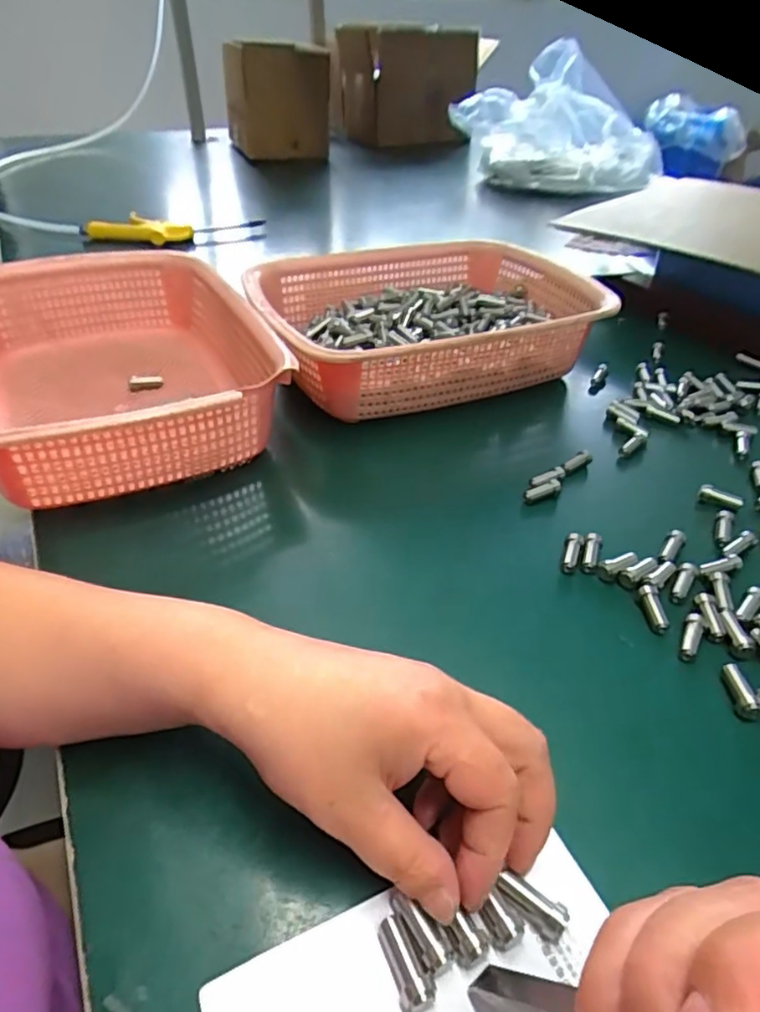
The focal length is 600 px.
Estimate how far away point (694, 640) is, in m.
0.31
